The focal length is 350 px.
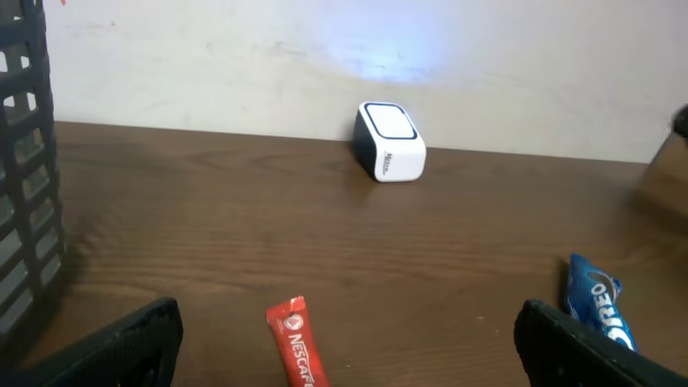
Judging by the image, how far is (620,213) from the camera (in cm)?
60.3

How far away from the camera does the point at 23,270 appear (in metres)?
0.204

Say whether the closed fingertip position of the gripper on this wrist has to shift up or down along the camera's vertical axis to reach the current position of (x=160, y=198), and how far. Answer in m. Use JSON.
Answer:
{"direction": "up", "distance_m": 0.029}

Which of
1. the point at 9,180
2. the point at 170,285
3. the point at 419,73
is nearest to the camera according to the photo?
the point at 9,180

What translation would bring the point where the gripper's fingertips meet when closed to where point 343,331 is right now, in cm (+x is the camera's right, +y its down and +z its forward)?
(-0.2, 8.3, 20.1)

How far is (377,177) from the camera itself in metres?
0.525

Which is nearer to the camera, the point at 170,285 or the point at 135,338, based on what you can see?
the point at 135,338

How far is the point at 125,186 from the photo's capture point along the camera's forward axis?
0.412 m

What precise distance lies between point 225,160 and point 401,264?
298 mm

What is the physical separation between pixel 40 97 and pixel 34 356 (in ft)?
0.565

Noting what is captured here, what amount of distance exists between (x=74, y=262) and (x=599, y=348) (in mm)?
375

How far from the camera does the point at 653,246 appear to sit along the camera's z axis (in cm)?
52.1

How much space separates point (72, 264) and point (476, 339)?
1.196 ft

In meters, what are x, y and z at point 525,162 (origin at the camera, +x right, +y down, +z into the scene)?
(0.375, -0.066, 0.730)

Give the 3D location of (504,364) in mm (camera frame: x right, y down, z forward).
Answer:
(135, 146, 296)

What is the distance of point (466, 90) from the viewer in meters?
0.651

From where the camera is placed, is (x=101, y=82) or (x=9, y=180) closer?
(x=9, y=180)

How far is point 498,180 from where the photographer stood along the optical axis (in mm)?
627

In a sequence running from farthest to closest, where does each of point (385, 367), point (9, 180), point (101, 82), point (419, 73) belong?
point (419, 73) → point (101, 82) → point (385, 367) → point (9, 180)

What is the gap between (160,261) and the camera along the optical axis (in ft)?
1.062

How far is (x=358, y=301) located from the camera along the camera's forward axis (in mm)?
327

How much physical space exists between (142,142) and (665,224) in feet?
2.845

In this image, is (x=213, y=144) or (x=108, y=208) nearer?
(x=108, y=208)

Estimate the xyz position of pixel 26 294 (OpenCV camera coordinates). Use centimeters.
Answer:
(-19.6, 6.1, 21.1)

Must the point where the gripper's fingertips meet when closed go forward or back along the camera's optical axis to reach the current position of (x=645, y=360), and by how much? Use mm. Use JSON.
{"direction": "back", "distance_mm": 33}

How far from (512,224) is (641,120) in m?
0.560

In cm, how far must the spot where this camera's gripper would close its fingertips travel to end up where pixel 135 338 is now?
5.0
